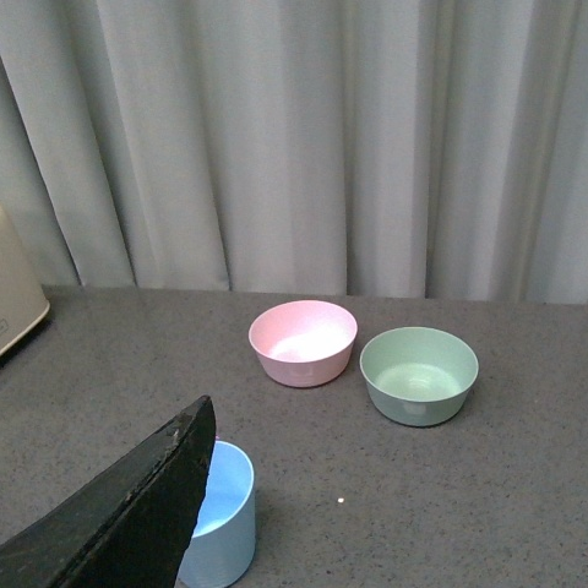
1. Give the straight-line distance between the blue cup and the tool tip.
27.6 cm
